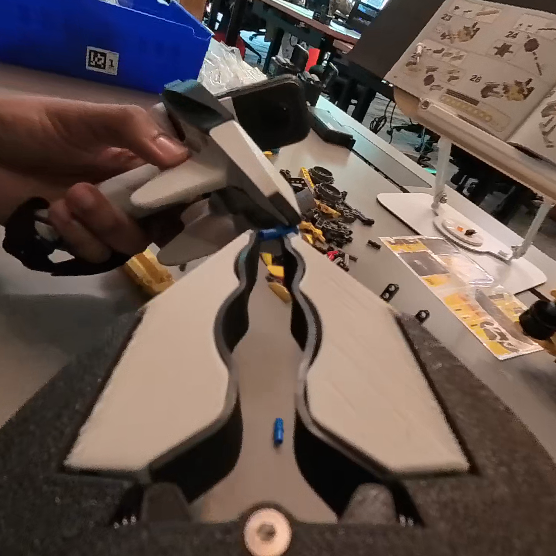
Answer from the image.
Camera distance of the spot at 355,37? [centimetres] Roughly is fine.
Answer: 241 cm
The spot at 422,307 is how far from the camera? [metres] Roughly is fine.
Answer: 0.40 m
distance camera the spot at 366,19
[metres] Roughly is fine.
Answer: 3.20 m
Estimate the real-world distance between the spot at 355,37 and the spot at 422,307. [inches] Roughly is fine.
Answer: 99 in
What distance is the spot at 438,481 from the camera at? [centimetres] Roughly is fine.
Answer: 6 cm
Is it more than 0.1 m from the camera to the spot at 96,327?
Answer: Yep
